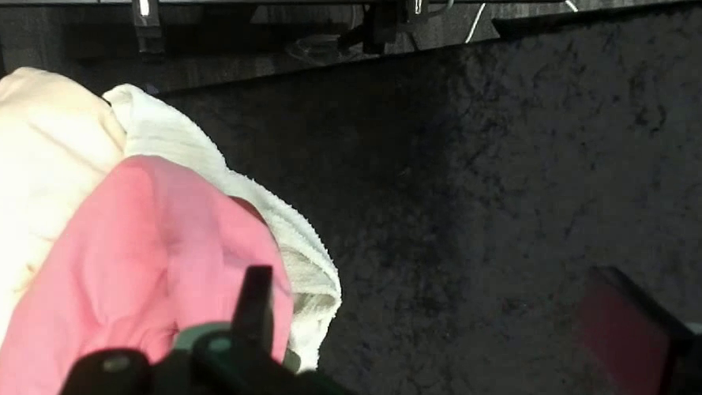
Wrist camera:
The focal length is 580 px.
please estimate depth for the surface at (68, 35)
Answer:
1.231m
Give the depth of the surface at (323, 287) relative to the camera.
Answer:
0.468m
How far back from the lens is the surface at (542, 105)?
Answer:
0.563m
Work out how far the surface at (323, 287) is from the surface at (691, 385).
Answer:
0.381m
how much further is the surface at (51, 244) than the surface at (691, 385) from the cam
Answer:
0.306m
